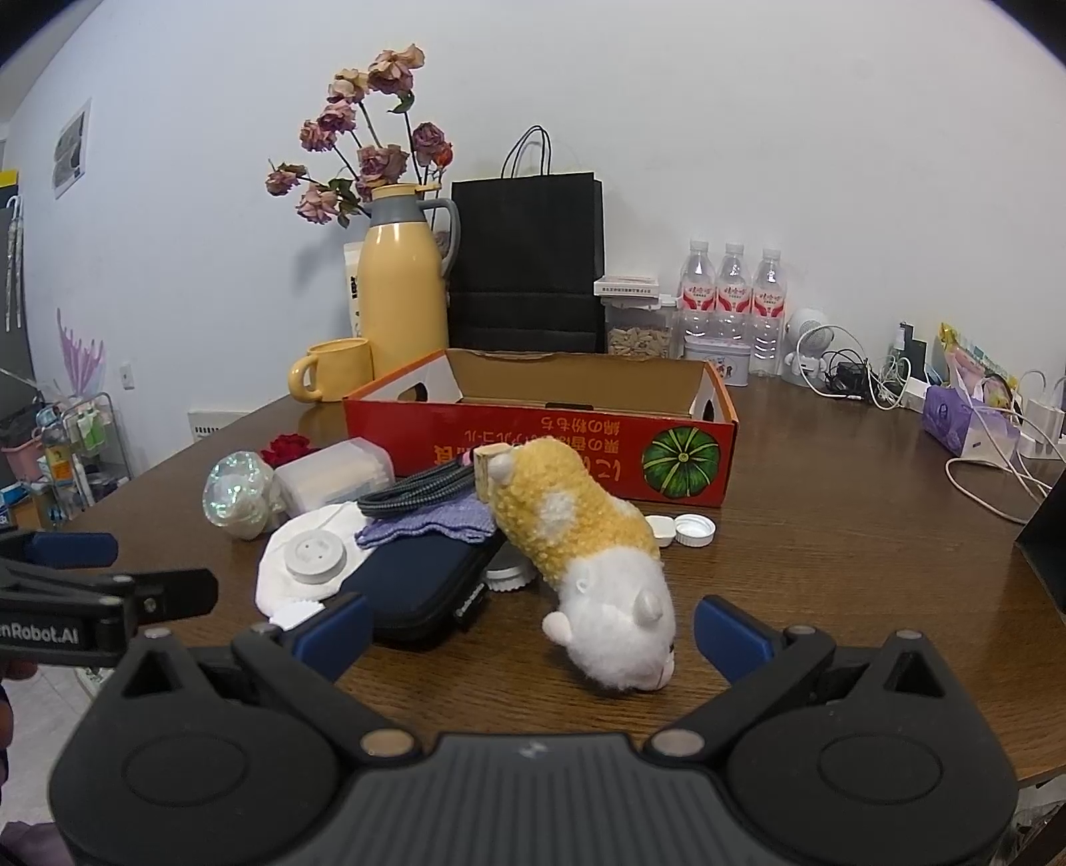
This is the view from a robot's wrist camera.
### If a photographer sorted just the plush hamster and the yellow mug into near and far layers, would the yellow mug go in the background or the foreground?
The background

### In this photo, which way should my eyes move to go from the plush hamster to the yellow mug, left or right?
Left

### Reading the picture as a north-up map, is the plush hamster further north than the yellow mug?
No

### Viewing this photo on a small screen that starts at the top and scrolls down, which of the yellow mug or the plush hamster comes into view first?
The yellow mug

### Which side edge of the frame is the yellow mug farthest from: right or left?
Right

